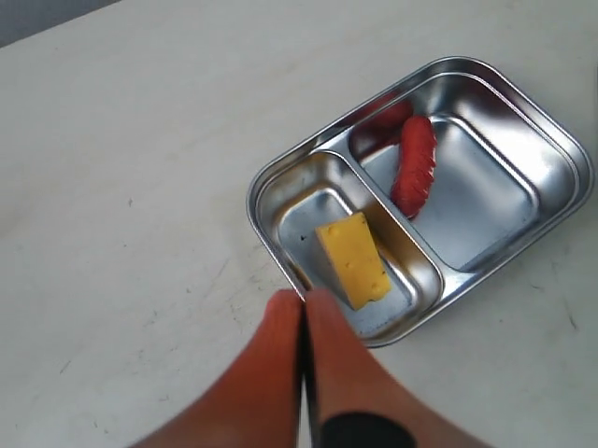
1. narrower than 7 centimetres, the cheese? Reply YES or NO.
YES
